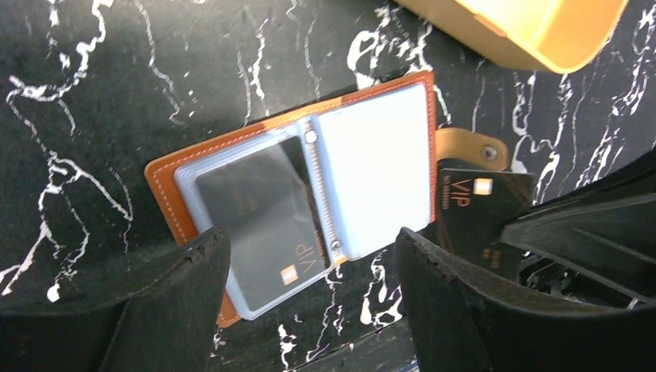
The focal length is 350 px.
Estimate depth: the card holder seen at x=159, y=176.
a) 49.2 cm
b) 27.2 cm
c) 15.0 cm
d) 89.2 cm
c

Estimate depth: the snap strap seen at x=470, y=145.
a) 67.3 cm
b) 39.6 cm
c) 114.6 cm
d) 23.2 cm
d

Estimate depth: pixel x=265, y=37.
a) 15.8 cm
b) 11.0 cm
a

